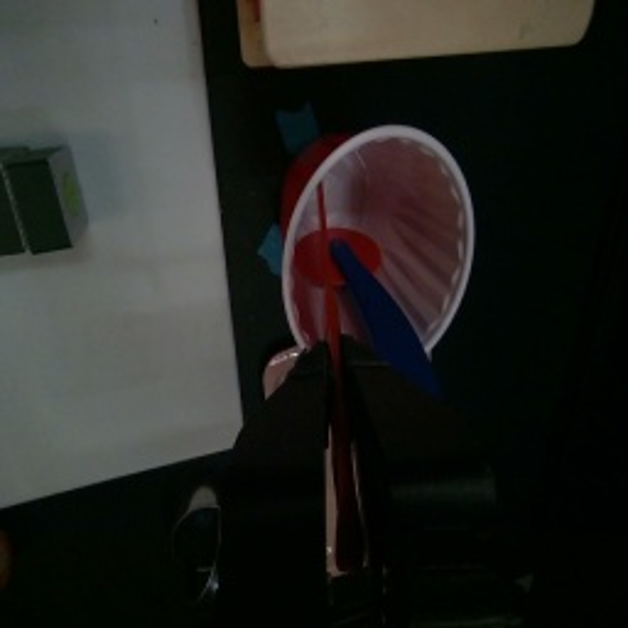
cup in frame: True.
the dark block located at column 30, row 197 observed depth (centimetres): 20
